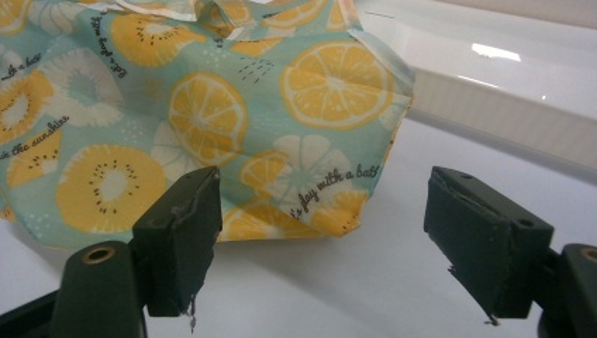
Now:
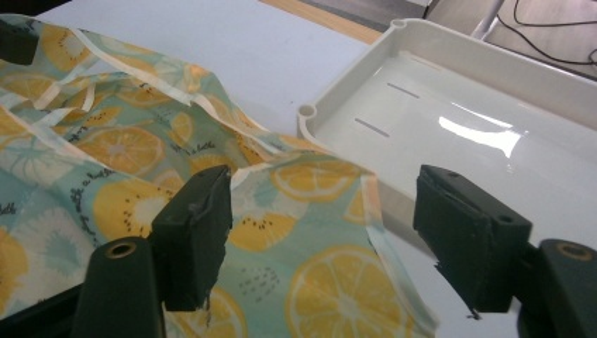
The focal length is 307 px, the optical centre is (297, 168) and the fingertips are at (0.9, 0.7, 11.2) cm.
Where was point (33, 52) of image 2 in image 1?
out of view
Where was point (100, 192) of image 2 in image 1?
[116, 18]
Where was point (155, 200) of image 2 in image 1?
[164, 24]
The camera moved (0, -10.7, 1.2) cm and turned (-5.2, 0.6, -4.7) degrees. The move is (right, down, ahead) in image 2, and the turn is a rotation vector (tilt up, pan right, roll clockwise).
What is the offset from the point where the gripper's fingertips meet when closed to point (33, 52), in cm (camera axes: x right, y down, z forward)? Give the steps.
In image 1: out of view, so can't triangulate
Estimated depth ≈ 21.3 cm
Right of the camera ≈ -18.5 cm
Down from the camera ≈ -8.1 cm
From the fingertips = (right, down, depth) - fingertips = (-18.5, -8.1, 21.3) - (0.9, 0.7, 11.2) = (-19.4, -8.8, 10.1) cm
Between the fingers? no
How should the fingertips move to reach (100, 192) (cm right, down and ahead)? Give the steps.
In image 1: (116, 18)
Lens distortion: small
Corrected for the turn = (116, 18) rotated by (5.2, -0.6, 4.7) degrees = (117, -35)
Disparity in y = -35 - 192 = -227 px
Pixels from centre = -35 - 168 = -203 px
Depth = (focal length * move down - pixels from centre * move ahead) / disparity = (307 * (-10.7) - (-203) * 1.2) / (-227) = (-3284.9 - (-243.6)) / (-227) = -3041.3 / (-227) = 13.4 cm
Right of the camera = (x - centre x) * depth / focal length = (100 - 297) * 13.4 / 307 = -8.6 cm
Down from the camera = (y - centre y) * depth / focal length = (192 - 168) * 13.4 / 307 = 1.0 cm
From the fingertips = (right, down, depth) - fingertips = (-8.6, 1.0, 13.4) - (0.9, 0.7, 11.2) = (-9.5, 0.3, 2.2) cm
Between the fingers? no
